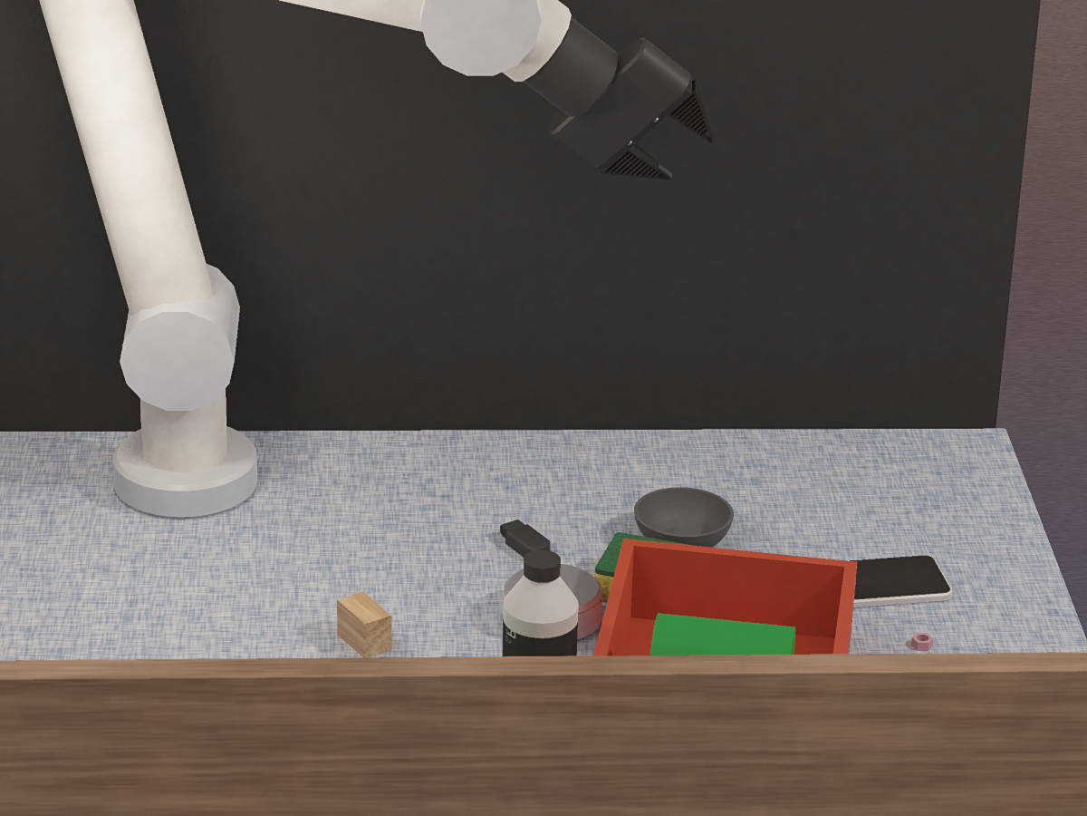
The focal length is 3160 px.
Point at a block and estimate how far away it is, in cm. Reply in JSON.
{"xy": [364, 625], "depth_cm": 264.8}
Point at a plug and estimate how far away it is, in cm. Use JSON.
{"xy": [523, 538], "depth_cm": 281.8}
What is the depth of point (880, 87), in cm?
297.9
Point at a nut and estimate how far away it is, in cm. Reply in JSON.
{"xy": [922, 641], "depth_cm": 269.5}
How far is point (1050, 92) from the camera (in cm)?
632.8
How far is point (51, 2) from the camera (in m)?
2.66
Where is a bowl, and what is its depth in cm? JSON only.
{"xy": [684, 516], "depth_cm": 287.0}
